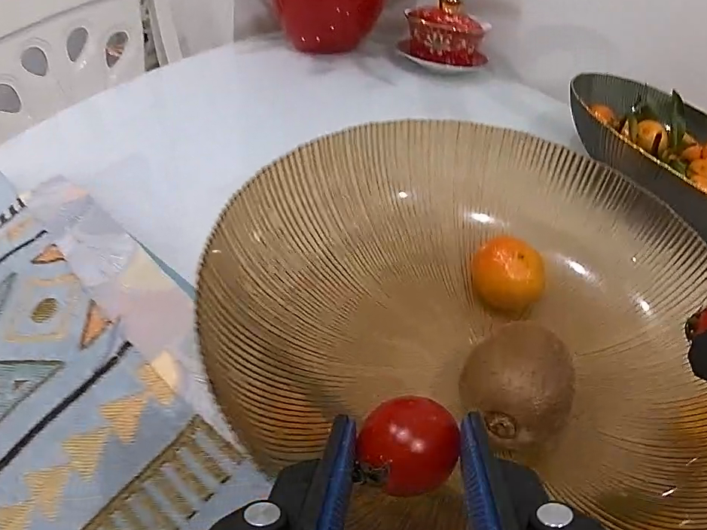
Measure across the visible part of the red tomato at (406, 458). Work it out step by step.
Physical span ≈ 2.7 cm
Endpoints: (404, 497), (411, 396)
Apparent span = √((411 − 404)² + (497 − 396)²) = 101 px
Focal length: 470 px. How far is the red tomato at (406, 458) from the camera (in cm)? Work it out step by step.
Depth = focal length × physical span / apparent span = 470 × 2.7 / 101 = 12.6 cm
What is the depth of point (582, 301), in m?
0.277
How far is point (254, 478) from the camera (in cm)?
17.3
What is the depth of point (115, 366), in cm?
19.5
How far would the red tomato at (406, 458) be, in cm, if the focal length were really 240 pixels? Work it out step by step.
Depth = focal length × physical span / apparent span = 240 × 2.7 / 101 = 6.4 cm
